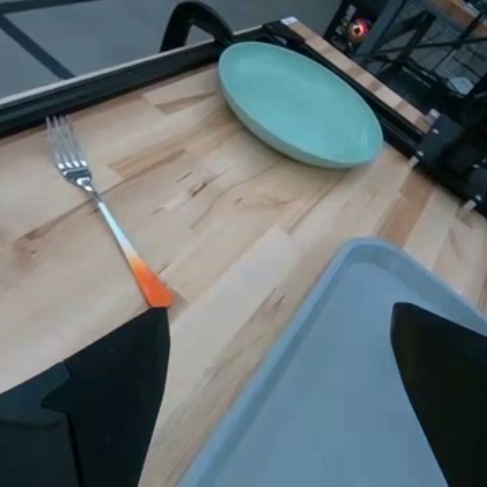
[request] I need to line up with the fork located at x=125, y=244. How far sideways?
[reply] 10.9 cm to the left
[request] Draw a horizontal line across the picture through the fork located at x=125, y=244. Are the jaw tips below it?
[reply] yes
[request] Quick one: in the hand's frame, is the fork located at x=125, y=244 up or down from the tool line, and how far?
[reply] 7.0 cm down
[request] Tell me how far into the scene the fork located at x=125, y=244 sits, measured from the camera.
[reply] 37.6 cm
